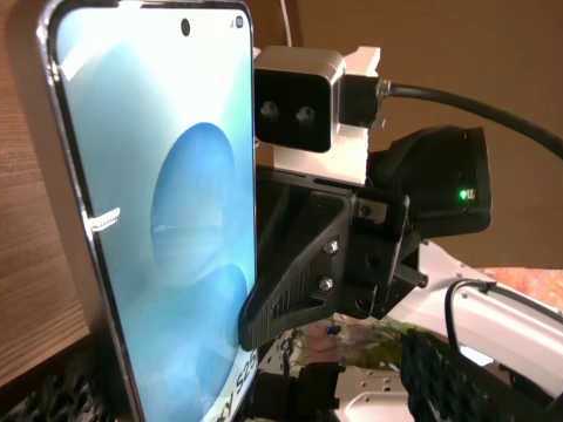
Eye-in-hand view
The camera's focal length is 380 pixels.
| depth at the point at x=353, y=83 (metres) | 0.168 |
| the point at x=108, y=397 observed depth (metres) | 0.089 |
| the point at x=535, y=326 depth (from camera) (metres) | 0.298 |
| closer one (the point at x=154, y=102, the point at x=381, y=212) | point at x=154, y=102 |
